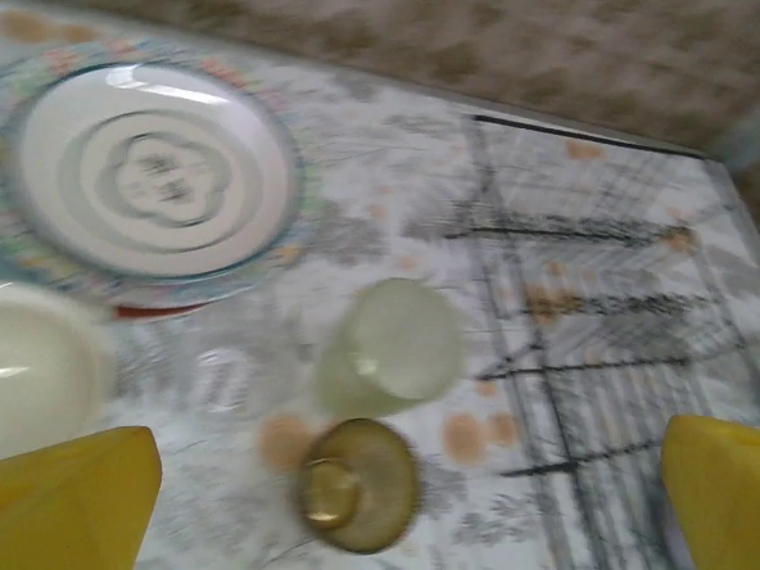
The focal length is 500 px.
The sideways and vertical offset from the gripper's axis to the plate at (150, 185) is 191 mm left and 41 mm down.
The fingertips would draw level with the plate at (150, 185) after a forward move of 297 mm.
